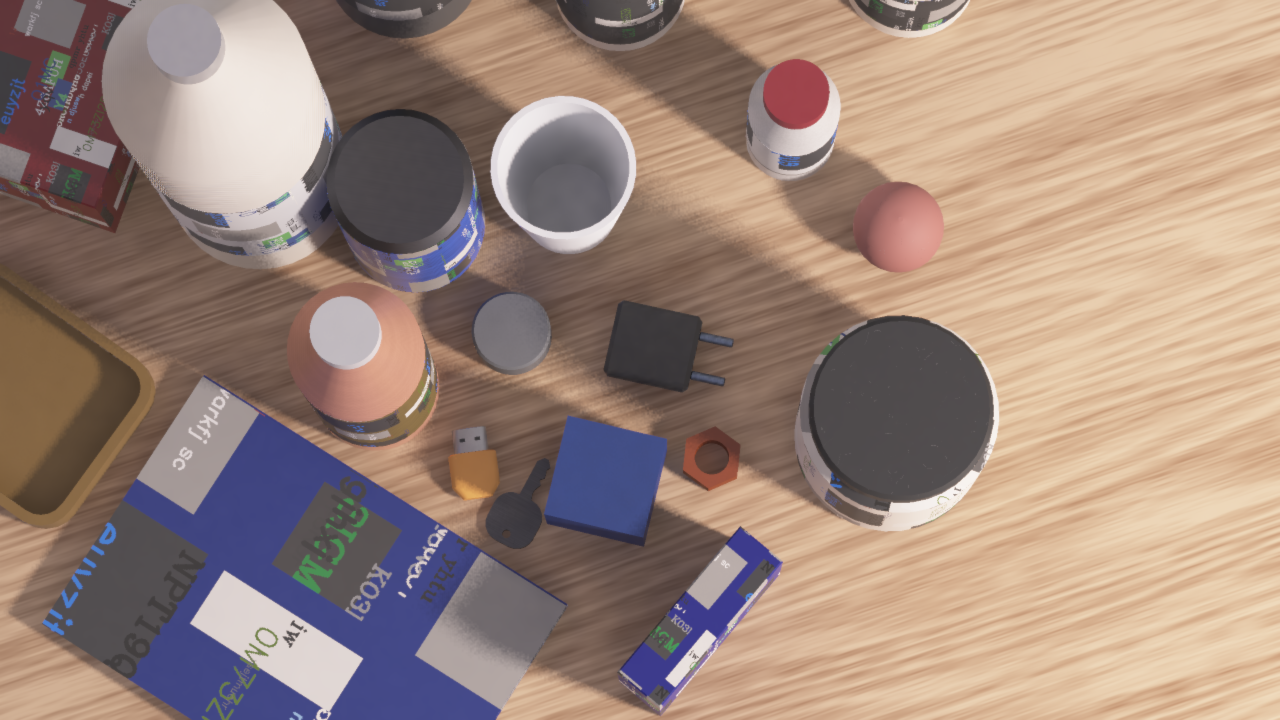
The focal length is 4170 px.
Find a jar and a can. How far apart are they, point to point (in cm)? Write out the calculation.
Jar: pixel (895, 422), depth ≈ 185.5 cm
Can: pixel (406, 200), depth ≈ 186.2 cm
Difference in the image plane ≈ 23.9 cm
Depth difference = 186.2 - 185.5 = 0.7 cm
Distance = √(difference in the image plane² + depth difference²) = √(23.9² + 0.7²) = 23.9 cm
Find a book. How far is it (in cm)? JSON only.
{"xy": [294, 586], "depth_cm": 195.0}
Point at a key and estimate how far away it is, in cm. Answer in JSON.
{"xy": [518, 512], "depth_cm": 196.1}
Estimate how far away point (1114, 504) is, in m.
1.963
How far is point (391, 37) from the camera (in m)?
1.996
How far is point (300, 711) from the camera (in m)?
1.942
